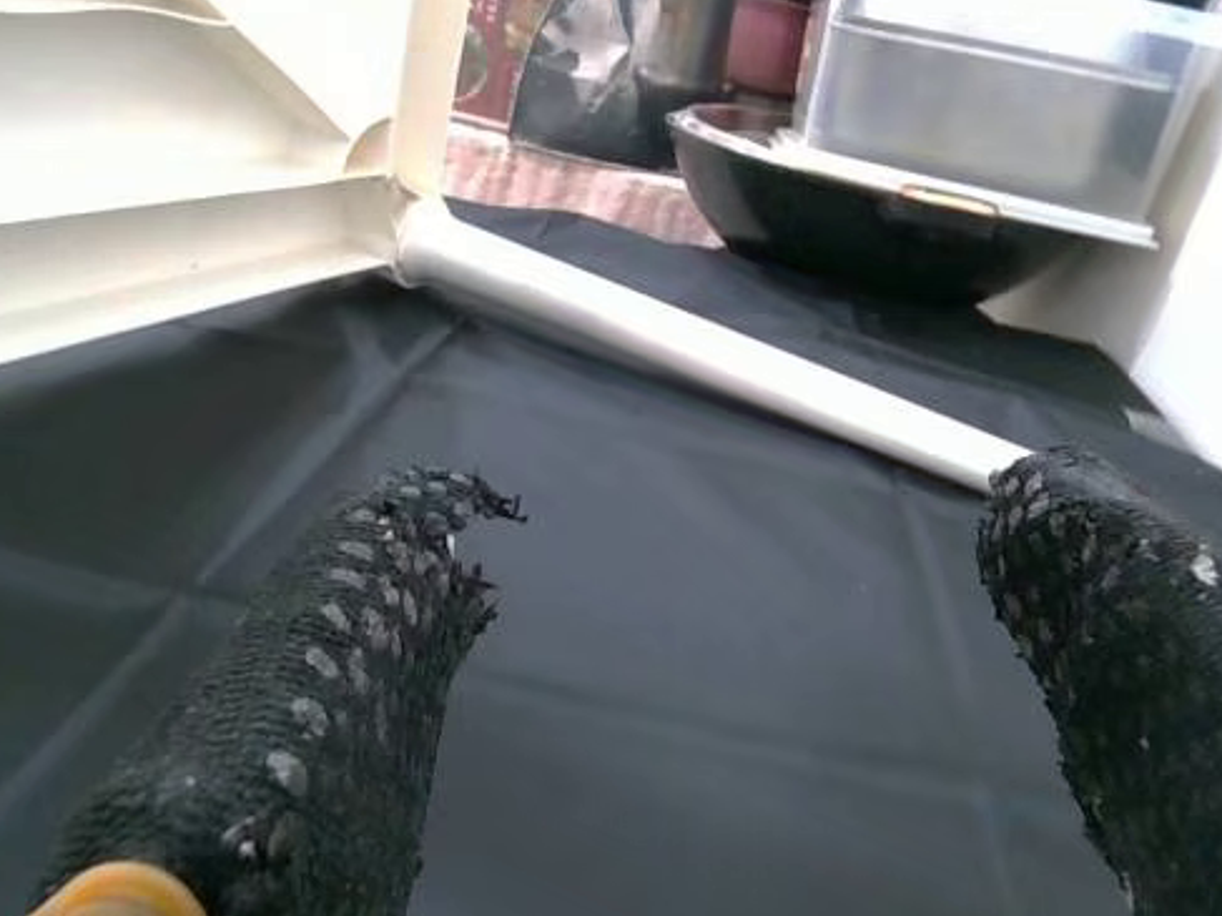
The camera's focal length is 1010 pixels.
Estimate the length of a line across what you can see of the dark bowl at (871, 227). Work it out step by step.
Physical span ≈ 29.5 cm
Edge pixels: (677, 148), (1013, 286)
Span in the image = √((1013 - 677)² + (286 - 148)²) = 363 px
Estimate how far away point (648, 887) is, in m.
0.246
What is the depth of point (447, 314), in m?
0.559
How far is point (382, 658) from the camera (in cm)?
7.2
